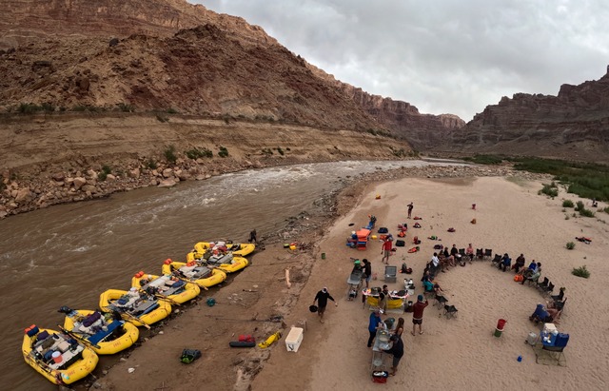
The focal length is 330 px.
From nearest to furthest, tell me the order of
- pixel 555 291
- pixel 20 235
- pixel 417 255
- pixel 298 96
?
pixel 555 291 → pixel 417 255 → pixel 20 235 → pixel 298 96

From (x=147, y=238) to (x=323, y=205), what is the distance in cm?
1457

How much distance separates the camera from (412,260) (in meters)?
16.6

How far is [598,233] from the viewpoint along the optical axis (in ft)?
67.2

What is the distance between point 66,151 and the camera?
30.1 metres

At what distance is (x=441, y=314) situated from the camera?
11.8 m

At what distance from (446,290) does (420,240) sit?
19.6 ft

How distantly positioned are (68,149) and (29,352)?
25.8 metres

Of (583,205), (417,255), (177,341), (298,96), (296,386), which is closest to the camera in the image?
(296,386)

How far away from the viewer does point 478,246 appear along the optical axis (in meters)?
18.4

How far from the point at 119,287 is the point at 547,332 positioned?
53.8 feet

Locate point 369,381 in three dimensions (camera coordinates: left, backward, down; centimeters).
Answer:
(-177, -890, 505)

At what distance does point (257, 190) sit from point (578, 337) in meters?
27.0

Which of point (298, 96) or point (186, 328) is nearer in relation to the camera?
point (186, 328)

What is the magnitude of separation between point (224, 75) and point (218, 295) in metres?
56.3

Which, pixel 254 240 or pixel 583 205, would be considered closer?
pixel 254 240

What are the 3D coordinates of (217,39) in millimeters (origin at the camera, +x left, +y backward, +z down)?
(18487, -69750, -33136)

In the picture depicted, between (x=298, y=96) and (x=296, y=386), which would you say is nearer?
(x=296, y=386)

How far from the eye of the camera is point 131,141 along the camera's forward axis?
36.1 metres

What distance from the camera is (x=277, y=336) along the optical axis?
10.9m

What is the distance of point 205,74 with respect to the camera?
58.8 metres

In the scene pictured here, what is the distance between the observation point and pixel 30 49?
5469cm

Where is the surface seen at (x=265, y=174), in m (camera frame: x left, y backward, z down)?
(5.14, -42.75, -2.72)
